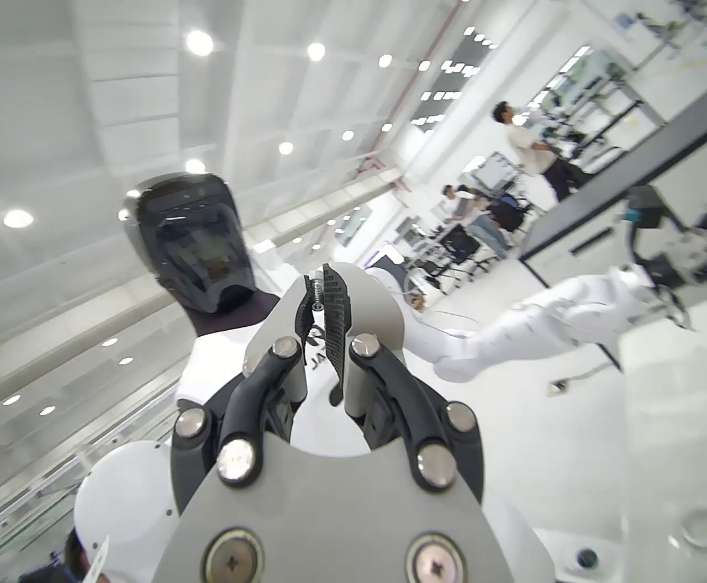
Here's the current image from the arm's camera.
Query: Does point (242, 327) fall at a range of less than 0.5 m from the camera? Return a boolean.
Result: true
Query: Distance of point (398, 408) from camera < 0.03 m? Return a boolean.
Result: false
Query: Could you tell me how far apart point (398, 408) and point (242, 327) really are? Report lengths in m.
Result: around 0.37 m
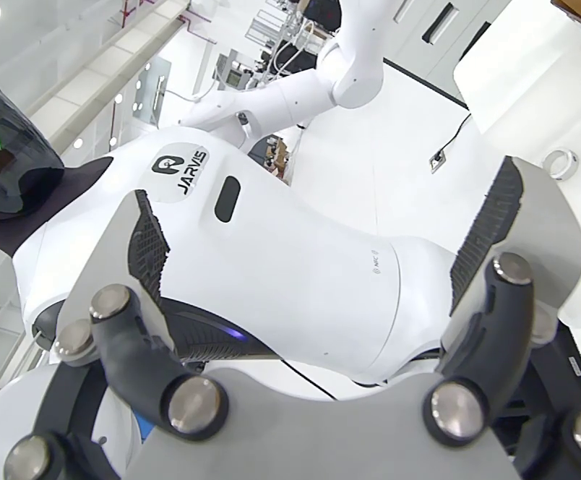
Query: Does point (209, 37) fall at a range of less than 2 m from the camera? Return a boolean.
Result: false
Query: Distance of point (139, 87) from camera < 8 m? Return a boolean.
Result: true
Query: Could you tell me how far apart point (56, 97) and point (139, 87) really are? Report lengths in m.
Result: around 1.33 m
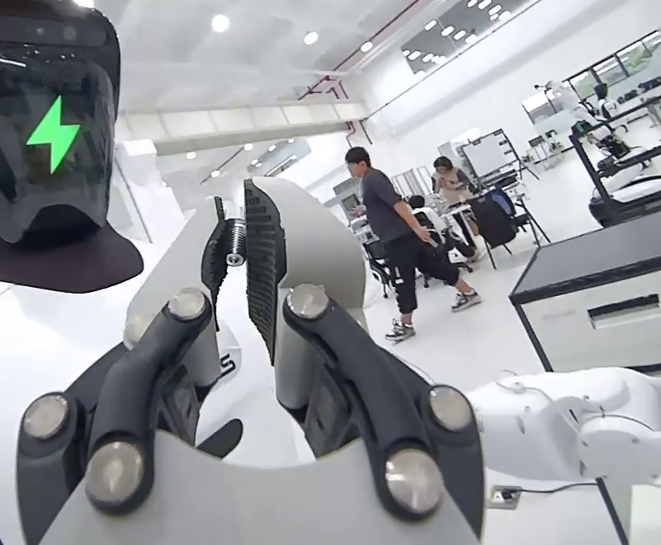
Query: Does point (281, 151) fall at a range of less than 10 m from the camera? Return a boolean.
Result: true
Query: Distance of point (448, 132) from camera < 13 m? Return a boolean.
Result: true
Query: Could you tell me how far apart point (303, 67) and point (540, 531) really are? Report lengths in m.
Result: around 5.68 m
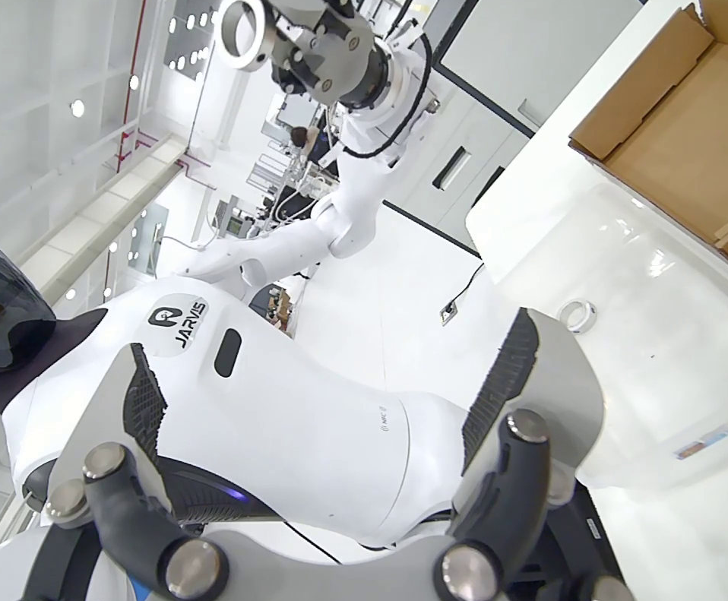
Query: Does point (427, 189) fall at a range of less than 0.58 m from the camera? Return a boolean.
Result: false
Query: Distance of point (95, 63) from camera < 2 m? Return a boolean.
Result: false
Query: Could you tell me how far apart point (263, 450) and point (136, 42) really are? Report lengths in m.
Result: around 5.60 m
